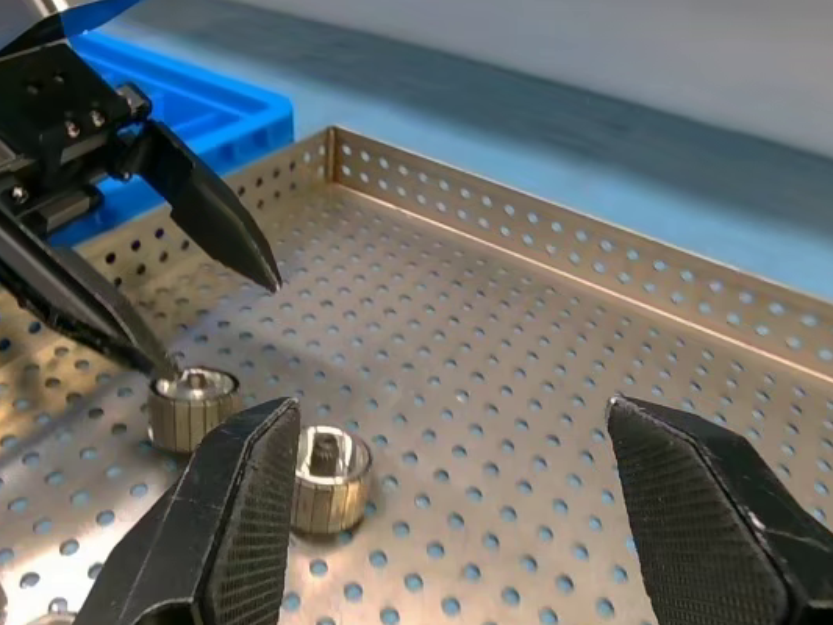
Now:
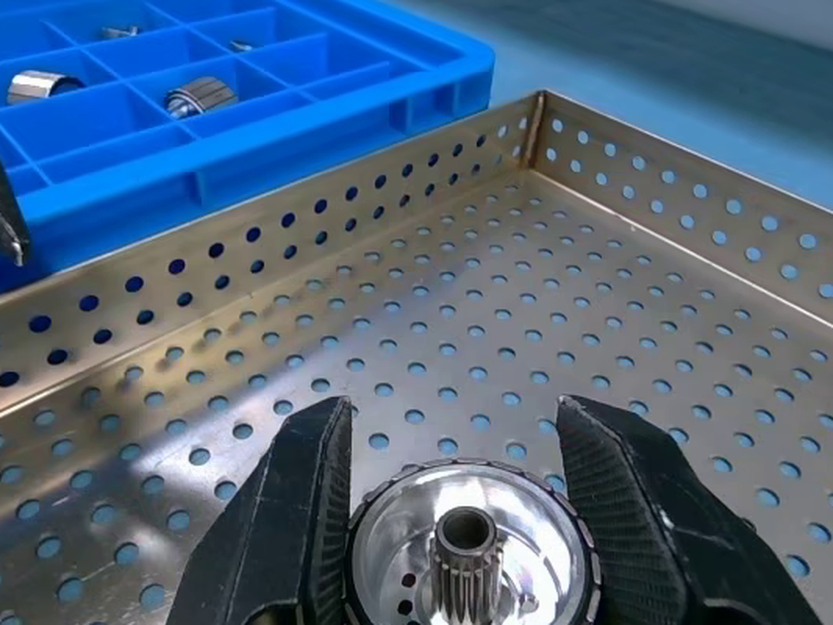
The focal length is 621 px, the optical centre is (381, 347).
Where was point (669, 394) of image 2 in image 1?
[435, 314]
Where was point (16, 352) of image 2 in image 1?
out of view
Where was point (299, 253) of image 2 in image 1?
[169, 260]
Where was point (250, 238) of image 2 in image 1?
[132, 251]
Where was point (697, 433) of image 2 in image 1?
[452, 333]
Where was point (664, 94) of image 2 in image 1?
[428, 118]
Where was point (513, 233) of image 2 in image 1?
[325, 229]
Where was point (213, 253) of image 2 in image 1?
[107, 265]
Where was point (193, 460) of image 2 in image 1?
[120, 402]
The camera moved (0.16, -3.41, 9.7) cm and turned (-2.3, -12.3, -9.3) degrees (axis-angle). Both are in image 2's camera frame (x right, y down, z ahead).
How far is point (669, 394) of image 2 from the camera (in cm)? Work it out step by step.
In image 1: (435, 314)
Lens distortion: small
Without the rotation = (435, 314) rotated by (2.3, 12.3, 9.3) degrees = (581, 308)
Parallax in x = 581 - 669 = -88 px
Pixels from centre = 581 - 381 = 200 px
Depth = (focal length × move right - pixels from centre × move ahead) / parallax = (621 × 0.16 - 200 × 9.7) / (-88) = (99.36 - 1940) / (-88) = -1840.64 / (-88) = 20.9 cm
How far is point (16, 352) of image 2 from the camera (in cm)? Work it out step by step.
In image 1: out of view, so can't triangulate
Depth by eye ≈ 18.3 cm
